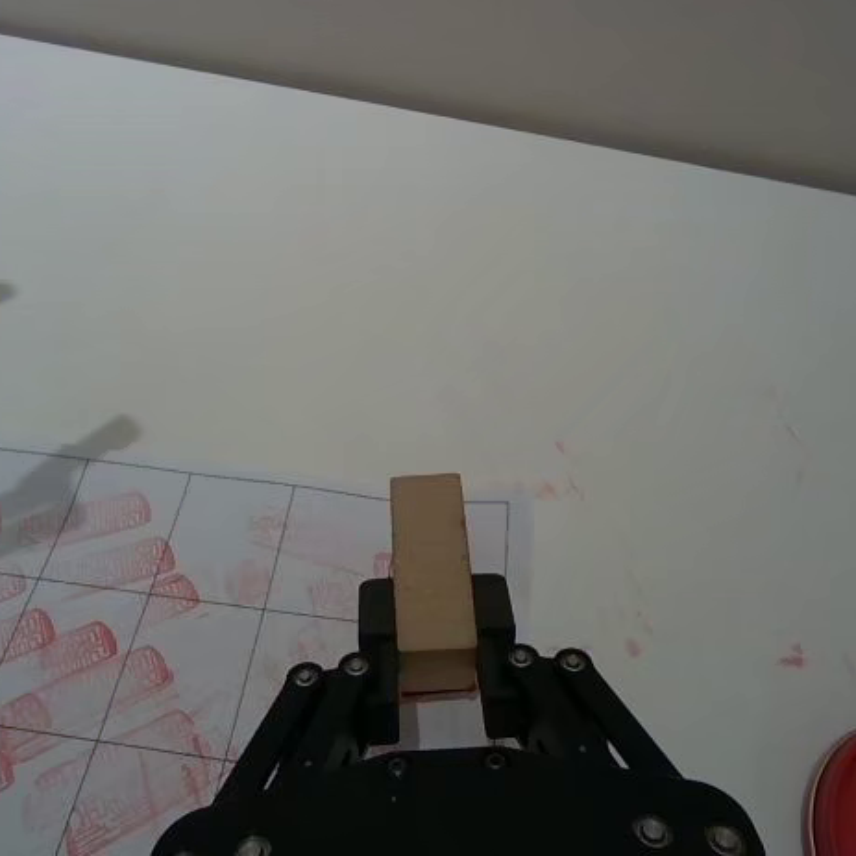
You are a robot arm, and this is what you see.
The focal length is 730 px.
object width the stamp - 18 mm
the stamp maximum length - 50 mm
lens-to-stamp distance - 165 mm
